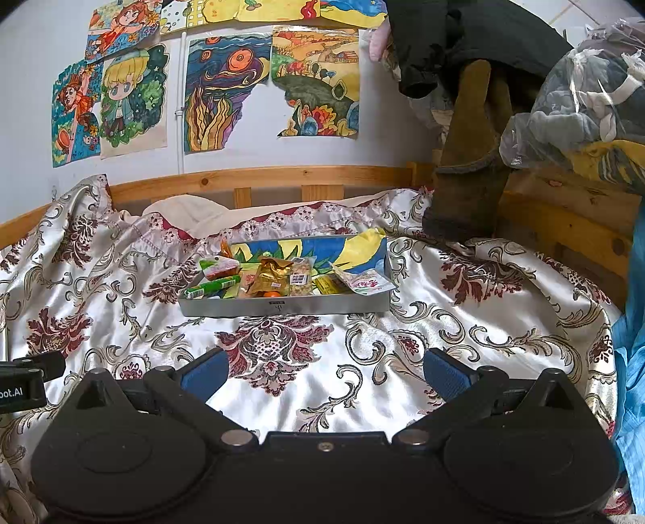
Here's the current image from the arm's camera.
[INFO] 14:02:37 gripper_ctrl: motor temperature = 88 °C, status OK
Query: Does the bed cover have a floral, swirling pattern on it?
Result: Yes, it has a floral, swirling pattern.
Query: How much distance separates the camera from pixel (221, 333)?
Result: Around 40.5cm
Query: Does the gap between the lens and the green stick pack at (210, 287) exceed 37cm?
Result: Yes
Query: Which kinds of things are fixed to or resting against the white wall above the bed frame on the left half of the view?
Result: Colourful drawings or paintings
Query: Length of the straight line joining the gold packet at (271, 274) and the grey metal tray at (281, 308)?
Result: Around 7.5cm
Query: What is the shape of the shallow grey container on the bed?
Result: Rectangular
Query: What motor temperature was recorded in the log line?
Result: 88 °C
